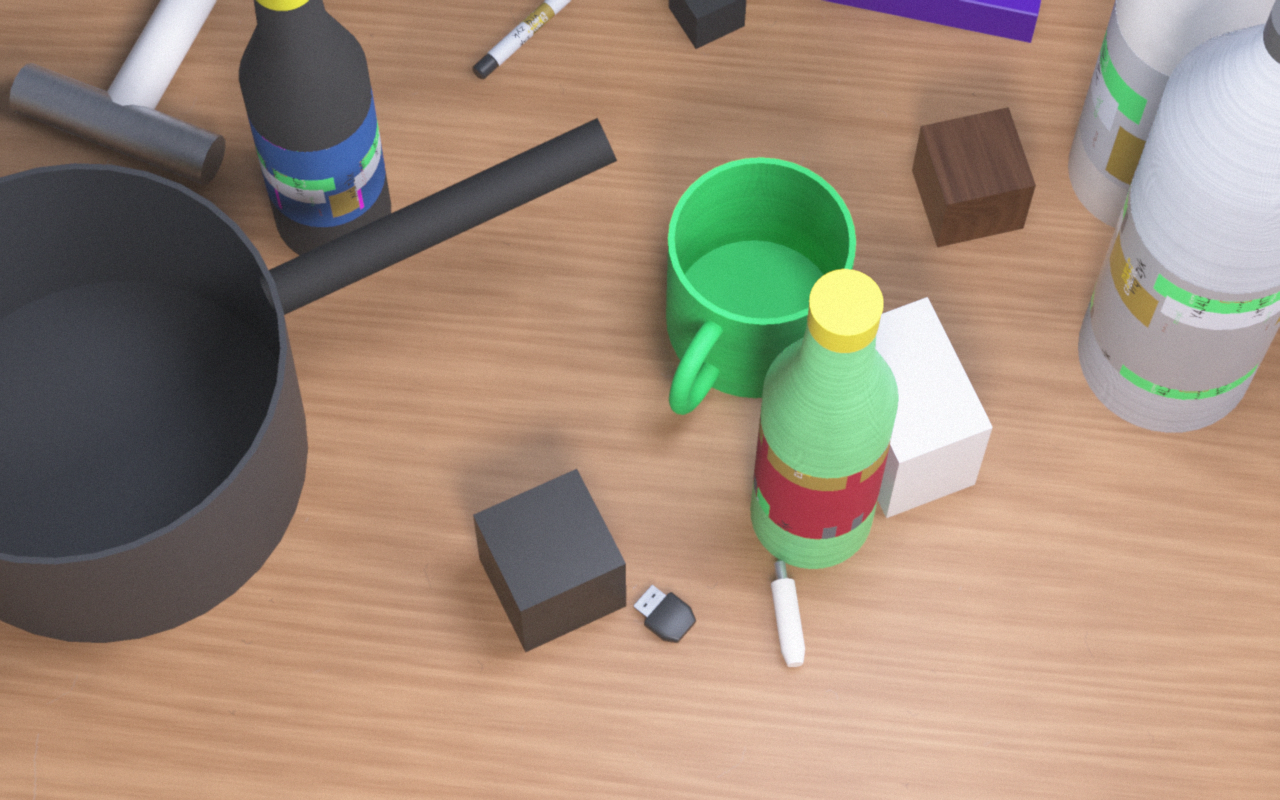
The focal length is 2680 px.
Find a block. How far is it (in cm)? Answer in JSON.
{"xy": [928, 412], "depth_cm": 125.0}
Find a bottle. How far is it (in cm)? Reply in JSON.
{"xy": [825, 429], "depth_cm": 115.4}
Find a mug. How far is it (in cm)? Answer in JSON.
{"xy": [747, 268], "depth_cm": 135.5}
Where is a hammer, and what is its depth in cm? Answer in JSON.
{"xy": [131, 99], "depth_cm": 137.0}
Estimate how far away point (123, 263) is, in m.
1.333
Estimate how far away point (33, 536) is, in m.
1.294
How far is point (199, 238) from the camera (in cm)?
128.3
